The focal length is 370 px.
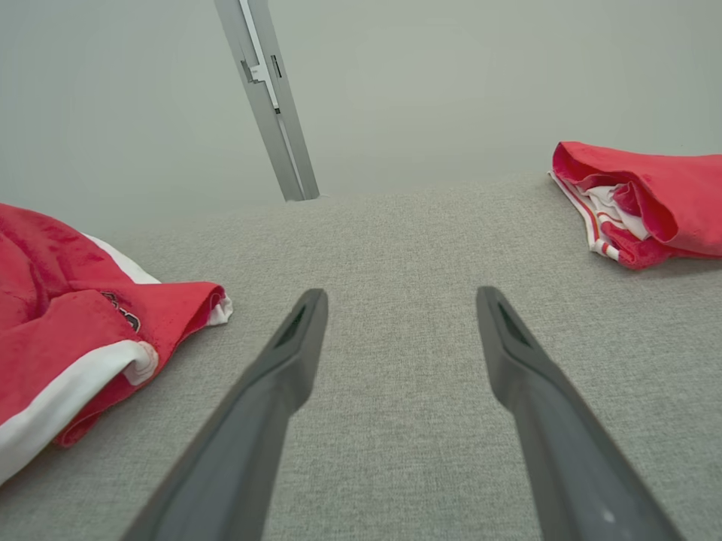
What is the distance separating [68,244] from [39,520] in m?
0.199

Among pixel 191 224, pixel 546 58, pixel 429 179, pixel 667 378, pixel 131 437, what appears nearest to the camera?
pixel 667 378

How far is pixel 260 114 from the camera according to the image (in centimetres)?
69.2

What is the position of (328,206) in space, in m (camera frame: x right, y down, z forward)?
(-0.037, -0.072, 0.422)

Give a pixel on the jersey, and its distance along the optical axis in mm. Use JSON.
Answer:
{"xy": [703, 203], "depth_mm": 221}

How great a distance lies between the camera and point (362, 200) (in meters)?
0.416

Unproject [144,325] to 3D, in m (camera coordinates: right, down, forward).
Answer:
(-0.139, 0.036, 0.246)

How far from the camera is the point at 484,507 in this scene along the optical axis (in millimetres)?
150

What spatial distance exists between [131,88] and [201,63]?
143 mm

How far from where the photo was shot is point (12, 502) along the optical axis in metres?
0.195

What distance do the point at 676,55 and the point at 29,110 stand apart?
116.4cm

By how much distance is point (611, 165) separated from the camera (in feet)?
0.908

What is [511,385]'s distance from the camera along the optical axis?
0.081m

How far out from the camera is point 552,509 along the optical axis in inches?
2.30

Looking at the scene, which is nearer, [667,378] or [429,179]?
[667,378]

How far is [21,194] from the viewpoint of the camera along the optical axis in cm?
81.1

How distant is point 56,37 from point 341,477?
84.7 cm

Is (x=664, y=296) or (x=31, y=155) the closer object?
(x=664, y=296)
